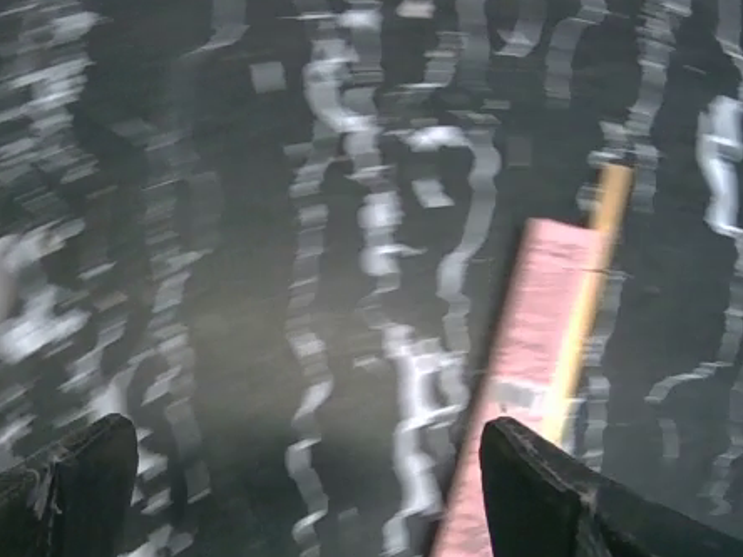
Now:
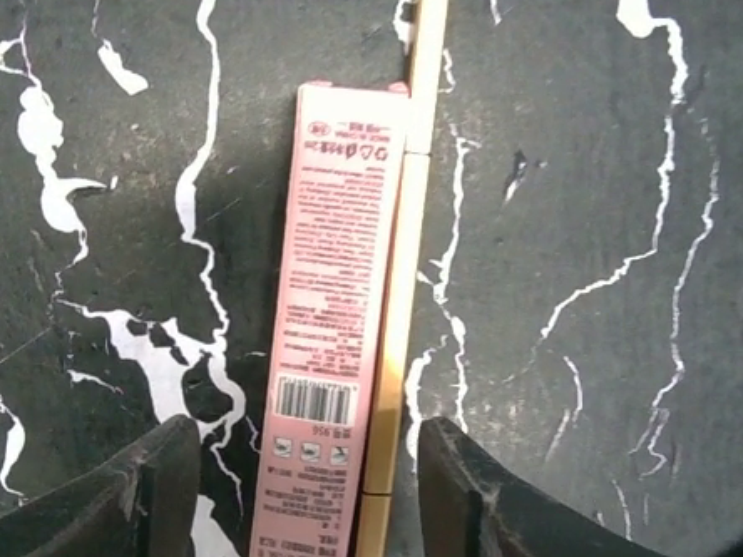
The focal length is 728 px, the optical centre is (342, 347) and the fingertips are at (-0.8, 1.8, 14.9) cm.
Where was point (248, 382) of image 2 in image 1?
[470, 387]
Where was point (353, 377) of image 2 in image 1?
[546, 384]
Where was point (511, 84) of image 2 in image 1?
[650, 246]
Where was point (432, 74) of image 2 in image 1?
[609, 229]
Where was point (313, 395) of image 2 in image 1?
[518, 392]
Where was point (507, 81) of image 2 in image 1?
[648, 244]
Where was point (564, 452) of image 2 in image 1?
[658, 484]
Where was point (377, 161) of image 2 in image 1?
[572, 265]
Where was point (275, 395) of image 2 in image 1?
[490, 391]
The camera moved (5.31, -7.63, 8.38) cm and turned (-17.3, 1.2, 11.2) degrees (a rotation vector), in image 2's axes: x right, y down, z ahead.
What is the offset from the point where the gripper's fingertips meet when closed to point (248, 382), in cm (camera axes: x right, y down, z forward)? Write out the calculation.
Match in image 1: (470, 387)
Lens distortion: small
Without the rotation = (470, 387) rotated by (17.3, -1.2, -11.2) degrees = (442, 140)
Parallax in y = 140 - 382 = -242 px
Pixels from centre = 140 - 347 = -207 px
Depth = (focal length * move down - pixels from centre * move ahead) / parallax = (728 * (-7.63) - (-207) * 8.38) / (-242) = (-5554.64 - (-1734.66)) / (-242) = -3819.98 / (-242) = 15.8 cm
Right of the camera = (x - centre x) * depth / focal length = (248 - 342) * 15.8 / 728 = -2.0 cm
Down from the camera = (y - centre y) * depth / focal length = (382 - 347) * 15.8 / 728 = 0.8 cm
Offset = (right, down, depth) - fingertips = (-2.0, 0.8, 15.8) - (-0.8, 1.8, 14.9) = (-1.2, -1.0, 0.9) cm
Would closing now pinch that exact spot? maybe
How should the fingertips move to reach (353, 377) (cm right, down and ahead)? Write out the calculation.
Match in image 1: (546, 384)
Lens distortion: small
Without the rotation = (546, 384) rotated by (17.3, -1.2, -11.2) degrees = (519, 121)
Parallax in y = 121 - 377 = -256 px
Pixels from centre = 121 - 347 = -226 px
Depth = (focal length * move down - pixels from centre * move ahead) / parallax = (728 * (-7.63) - (-226) * 8.38) / (-256) = (-5554.64 - (-1893.88)) / (-256) = -3660.76 / (-256) = 14.3 cm
Right of the camera = (x - centre x) * depth / focal length = (353 - 342) * 14.3 / 728 = 0.2 cm
Down from the camera = (y - centre y) * depth / focal length = (377 - 347) * 14.3 / 728 = 0.6 cm
Offset = (right, down, depth) - fingertips = (0.2, 0.6, 14.3) - (-0.8, 1.8, 14.9) = (1.0, -1.2, -0.6) cm
Would closing now pinch that exact spot? maybe
